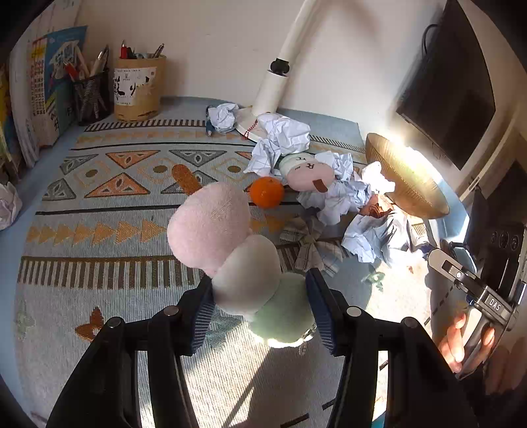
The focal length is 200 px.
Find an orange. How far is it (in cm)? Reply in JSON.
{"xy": [266, 192], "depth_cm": 22.2}
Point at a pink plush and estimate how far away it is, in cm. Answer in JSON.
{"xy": [209, 225], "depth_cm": 9.4}
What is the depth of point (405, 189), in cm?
29.1
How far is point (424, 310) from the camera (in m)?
0.21
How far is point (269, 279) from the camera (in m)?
0.10
